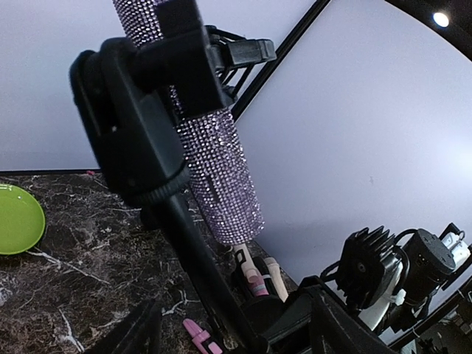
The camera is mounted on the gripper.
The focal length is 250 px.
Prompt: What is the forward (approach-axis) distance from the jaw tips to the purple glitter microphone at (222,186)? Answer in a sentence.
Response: The remaining forward travel before the fingers are even with the purple glitter microphone at (222,186) is 2.4in.

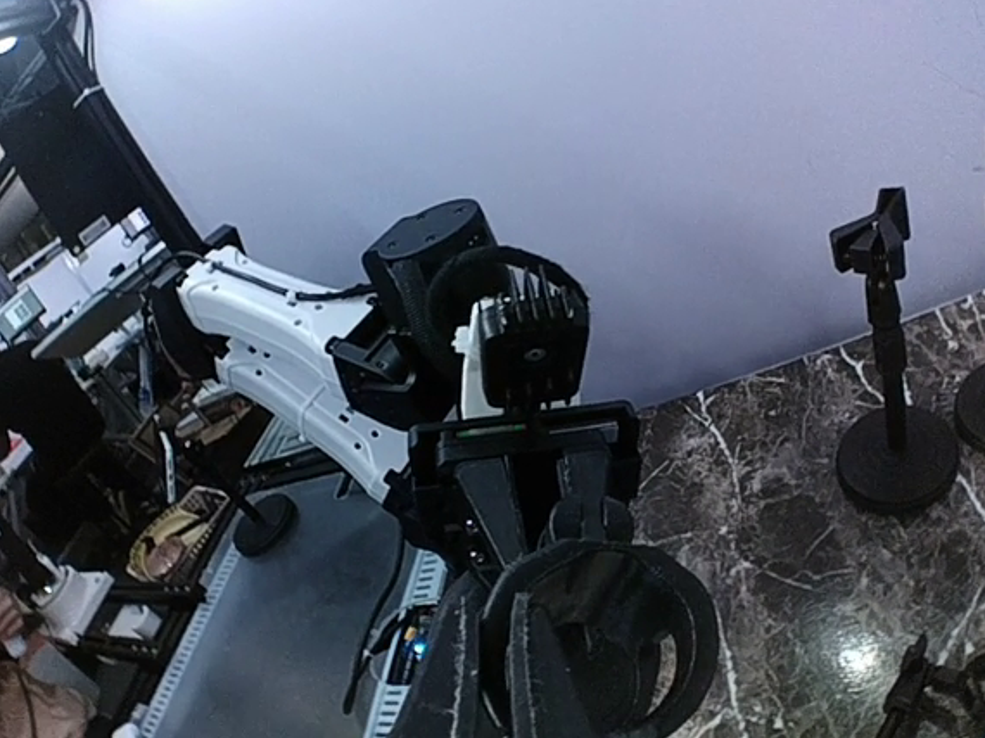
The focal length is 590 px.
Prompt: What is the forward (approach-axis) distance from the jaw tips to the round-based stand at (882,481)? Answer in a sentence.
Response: The remaining forward travel before the fingers are even with the round-based stand at (882,481) is 9.3in.

